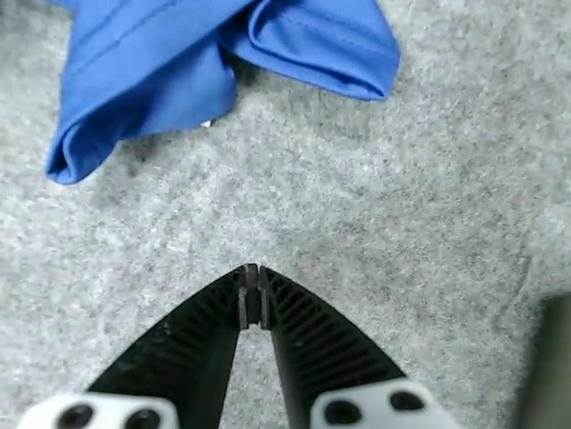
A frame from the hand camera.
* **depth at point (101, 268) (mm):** 159
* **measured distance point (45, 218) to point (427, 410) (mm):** 144
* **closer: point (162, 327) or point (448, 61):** point (162, 327)
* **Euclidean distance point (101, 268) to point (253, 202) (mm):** 65
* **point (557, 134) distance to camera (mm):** 153
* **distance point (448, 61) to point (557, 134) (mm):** 50
